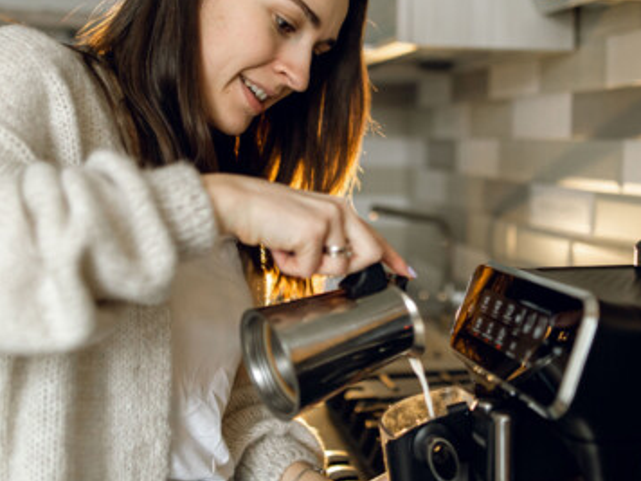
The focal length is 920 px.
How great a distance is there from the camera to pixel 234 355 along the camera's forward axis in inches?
40.8

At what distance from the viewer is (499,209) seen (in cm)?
215

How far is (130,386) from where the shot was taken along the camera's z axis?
887mm

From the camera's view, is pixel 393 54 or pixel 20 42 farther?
pixel 393 54

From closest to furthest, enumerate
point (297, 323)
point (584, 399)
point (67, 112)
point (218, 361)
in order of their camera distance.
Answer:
point (584, 399) → point (297, 323) → point (67, 112) → point (218, 361)

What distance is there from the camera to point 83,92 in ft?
2.97

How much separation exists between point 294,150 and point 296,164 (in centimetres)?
2

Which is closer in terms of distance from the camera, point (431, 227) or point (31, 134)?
point (31, 134)

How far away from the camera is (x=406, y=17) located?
1625mm

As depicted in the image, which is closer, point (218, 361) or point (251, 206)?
point (251, 206)

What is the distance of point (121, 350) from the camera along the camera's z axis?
885mm

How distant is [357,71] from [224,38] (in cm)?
29

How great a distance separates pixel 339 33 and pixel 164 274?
0.64 m

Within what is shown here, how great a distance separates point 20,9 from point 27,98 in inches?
76.5

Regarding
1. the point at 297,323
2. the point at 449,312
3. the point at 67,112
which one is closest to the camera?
the point at 297,323

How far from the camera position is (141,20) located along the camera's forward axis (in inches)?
40.1

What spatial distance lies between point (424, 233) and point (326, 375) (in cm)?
206

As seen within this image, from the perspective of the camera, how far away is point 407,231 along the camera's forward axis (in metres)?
2.88

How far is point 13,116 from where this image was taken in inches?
31.3

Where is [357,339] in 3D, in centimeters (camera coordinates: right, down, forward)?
(3, 8, 72)

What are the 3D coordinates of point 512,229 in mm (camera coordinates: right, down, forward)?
(442, -25, 2078)

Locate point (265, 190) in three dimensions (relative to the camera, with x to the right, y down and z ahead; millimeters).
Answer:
(-44, -41, 756)

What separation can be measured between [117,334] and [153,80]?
28 centimetres
